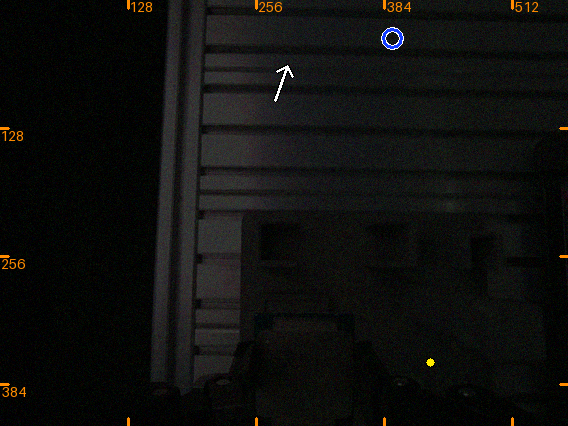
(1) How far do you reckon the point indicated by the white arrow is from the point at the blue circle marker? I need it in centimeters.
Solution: 10.6
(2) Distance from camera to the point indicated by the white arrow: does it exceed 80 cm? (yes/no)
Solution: no
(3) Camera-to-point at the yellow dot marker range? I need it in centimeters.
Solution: 30.1
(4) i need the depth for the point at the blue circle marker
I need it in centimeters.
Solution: 33.7
